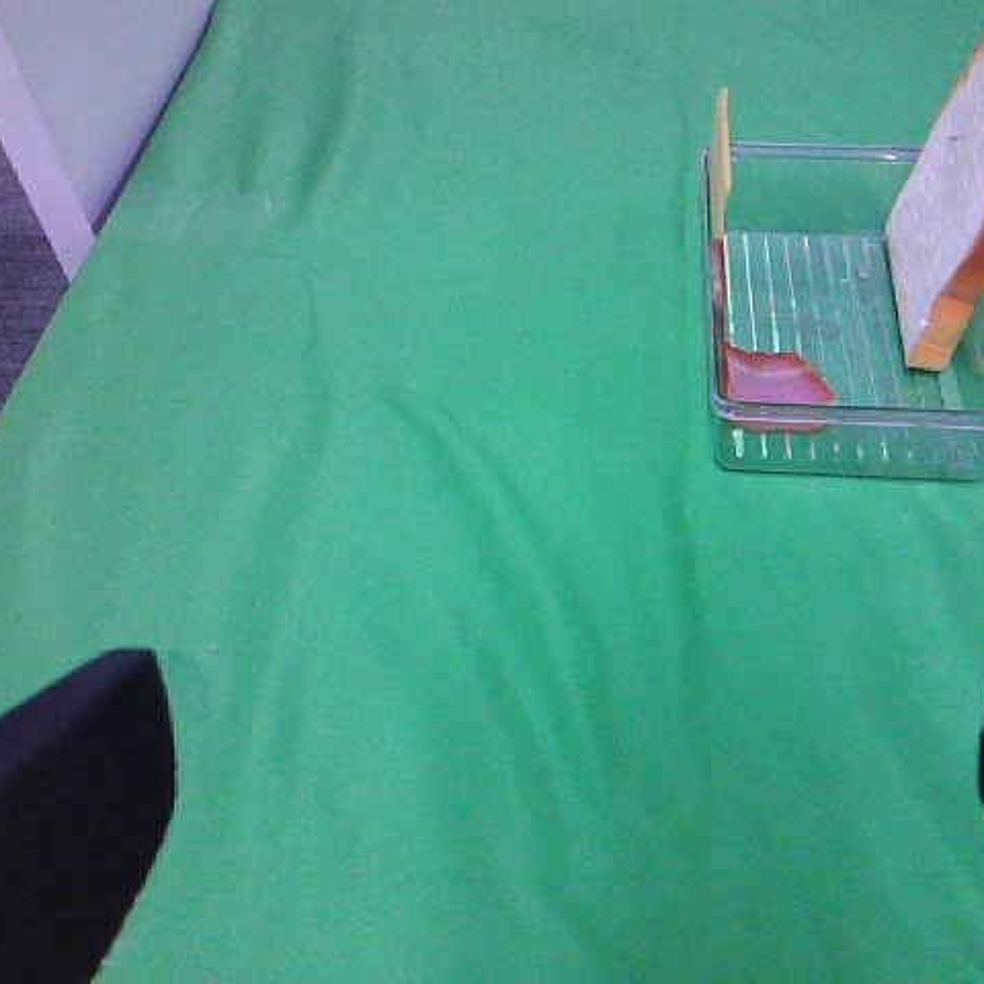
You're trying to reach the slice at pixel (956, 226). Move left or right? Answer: right
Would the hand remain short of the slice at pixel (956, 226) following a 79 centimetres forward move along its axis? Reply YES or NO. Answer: NO
